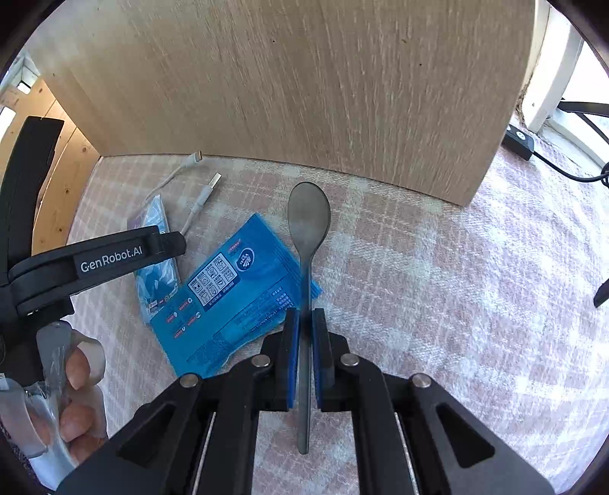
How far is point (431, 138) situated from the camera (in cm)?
9.1

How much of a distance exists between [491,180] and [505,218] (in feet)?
0.092

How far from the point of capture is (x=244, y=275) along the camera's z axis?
143 mm

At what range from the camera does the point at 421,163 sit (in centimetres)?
10.8

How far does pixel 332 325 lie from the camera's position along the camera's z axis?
0.125m

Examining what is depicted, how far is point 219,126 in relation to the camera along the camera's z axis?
0.142 m

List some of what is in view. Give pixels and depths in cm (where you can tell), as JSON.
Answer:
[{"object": "grey metal spoon", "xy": [308, 213], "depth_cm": 13.7}, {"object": "card", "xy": [156, 213], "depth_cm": 17.1}, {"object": "blue wipes pack", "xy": [228, 300], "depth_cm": 14.1}, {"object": "black power strip", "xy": [519, 139]}]

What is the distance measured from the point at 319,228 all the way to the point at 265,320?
0.203ft

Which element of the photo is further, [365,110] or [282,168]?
[282,168]

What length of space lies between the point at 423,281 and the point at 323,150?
0.096 metres

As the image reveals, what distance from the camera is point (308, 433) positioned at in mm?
108

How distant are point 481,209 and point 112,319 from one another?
0.339 m

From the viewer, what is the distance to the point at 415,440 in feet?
0.140

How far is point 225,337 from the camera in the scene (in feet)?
0.445

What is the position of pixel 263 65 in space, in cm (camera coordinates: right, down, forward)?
(-2.1, -9.3, 8.7)

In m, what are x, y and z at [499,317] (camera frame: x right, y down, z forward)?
(0.113, 0.037, 0.098)

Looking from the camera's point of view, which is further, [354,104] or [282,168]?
[282,168]

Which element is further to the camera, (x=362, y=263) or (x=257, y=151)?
(x=257, y=151)
